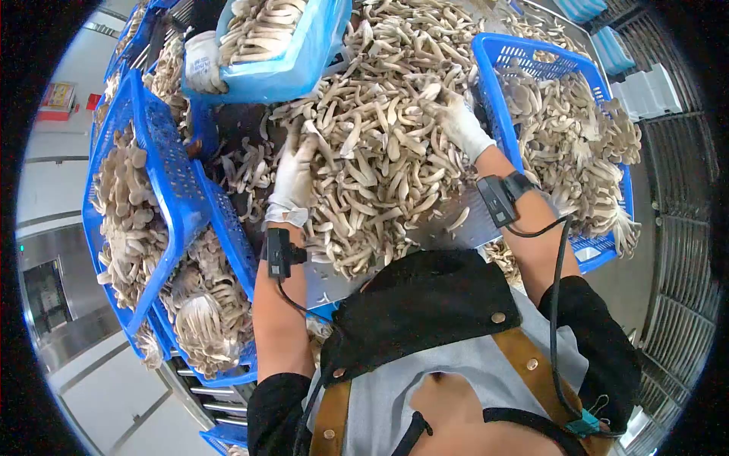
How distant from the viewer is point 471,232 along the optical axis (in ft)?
1.82

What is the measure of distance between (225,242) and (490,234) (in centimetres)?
62.9

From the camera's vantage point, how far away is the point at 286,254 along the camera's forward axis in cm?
31.7

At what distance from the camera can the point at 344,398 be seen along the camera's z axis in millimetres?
183

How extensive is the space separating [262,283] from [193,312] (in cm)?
29.8

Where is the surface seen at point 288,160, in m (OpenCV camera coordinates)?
(-0.133, -0.119, 0.341)

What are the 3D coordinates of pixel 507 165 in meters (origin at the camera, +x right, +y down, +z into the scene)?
(0.202, -0.104, 0.295)

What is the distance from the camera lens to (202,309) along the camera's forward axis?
43.1 cm

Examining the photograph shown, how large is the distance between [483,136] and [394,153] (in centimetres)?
23.1

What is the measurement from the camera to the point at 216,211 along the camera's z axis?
16.90 inches

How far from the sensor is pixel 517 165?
35.9cm

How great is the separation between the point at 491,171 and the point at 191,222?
527mm

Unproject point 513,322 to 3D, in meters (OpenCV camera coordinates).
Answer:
(0.139, 0.085, 0.186)

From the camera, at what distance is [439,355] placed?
0.21m

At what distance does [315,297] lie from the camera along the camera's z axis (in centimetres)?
60.8

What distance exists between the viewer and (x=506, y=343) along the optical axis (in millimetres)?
175
